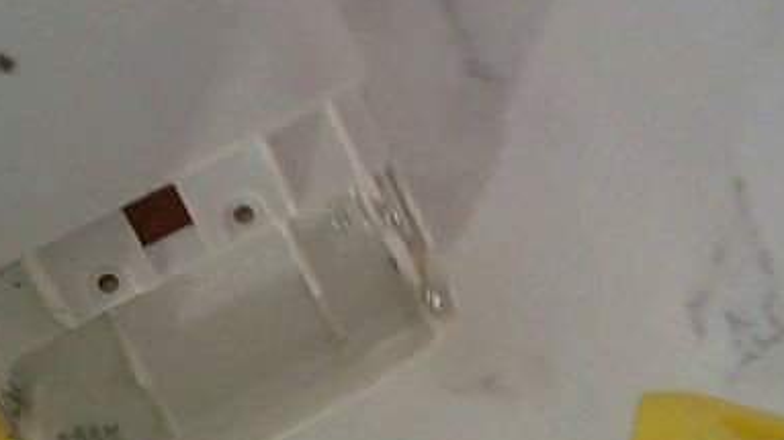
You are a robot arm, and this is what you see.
What left/right and up/down correction puts the white remote near (x=48, y=9) dead ahead of the jaws in centimeters?
left: 2.6 and up: 4.9
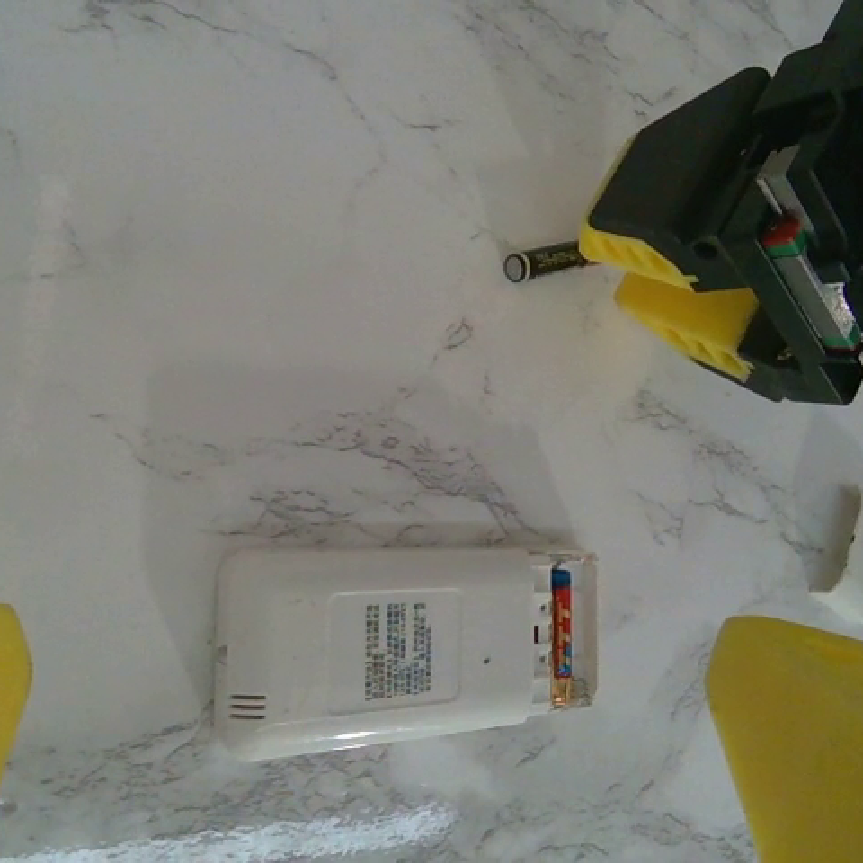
What left/right and up/down correction puts the loose battery near (x=542, y=263) dead ahead of the jaws in centimeters?
right: 5.8 and up: 0.2
